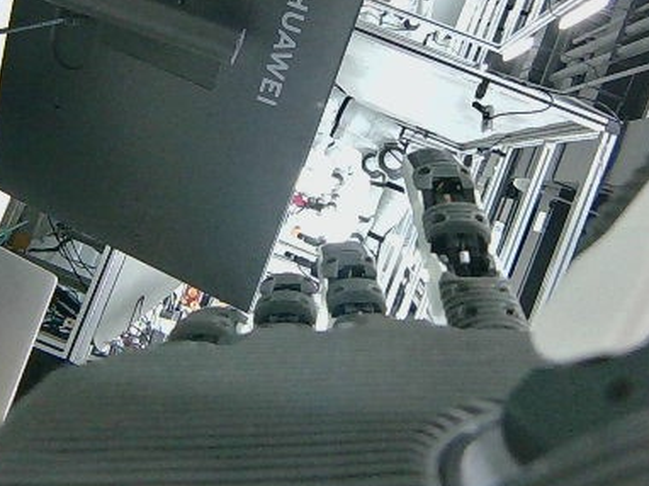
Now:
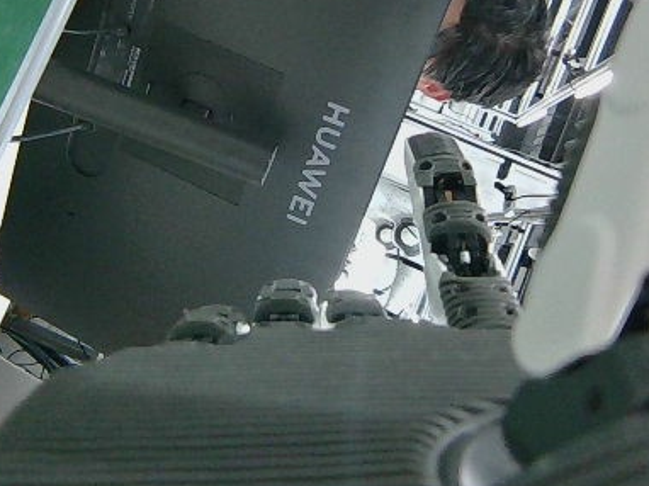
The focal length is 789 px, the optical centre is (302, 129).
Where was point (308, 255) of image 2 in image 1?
[279, 136]
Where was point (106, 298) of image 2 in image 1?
[93, 186]
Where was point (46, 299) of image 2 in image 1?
[40, 193]
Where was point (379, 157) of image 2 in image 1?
[341, 39]
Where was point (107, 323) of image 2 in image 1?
[96, 210]
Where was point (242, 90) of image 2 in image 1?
out of view
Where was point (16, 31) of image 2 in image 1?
out of view
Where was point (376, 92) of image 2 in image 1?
out of view
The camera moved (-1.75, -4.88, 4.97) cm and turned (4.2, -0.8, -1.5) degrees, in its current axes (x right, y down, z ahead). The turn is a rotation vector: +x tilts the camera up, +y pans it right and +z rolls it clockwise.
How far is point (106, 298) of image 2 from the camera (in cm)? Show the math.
Same point in image 1: (93, 186)
Lens distortion: small
With the camera's turn undone = (93, 186) rotated by (-4.2, 0.8, 1.5) degrees = (101, 239)
Shift in y = 239 - 298 = -59 px
Pixels from centre = 239 - 129 = 110 px
Depth = (focal length * move down - pixels from centre * move ahead) / shift = (789 * (-4.88) - 110 * 4.97) / (-59) = (-3850.32 - 546.7) / (-59) = -4397.02 / (-59) = 74.5 cm
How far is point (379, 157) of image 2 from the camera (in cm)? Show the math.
Same point in image 1: (341, 39)
Lens distortion: small
With the camera's turn undone = (341, 39) rotated by (-4.2, 0.8, 1.5) degrees = (353, 98)
Shift in y = 98 - 157 = -59 px
Pixels from centre = 98 - 129 = -31 px
Depth = (focal length * move down - pixels from centre * move ahead) / shift = (789 * (-4.88) - (-31) * 4.97) / (-59) = (-3850.32 - (-154.07)) / (-59) = -3696.25 / (-59) = 62.6 cm
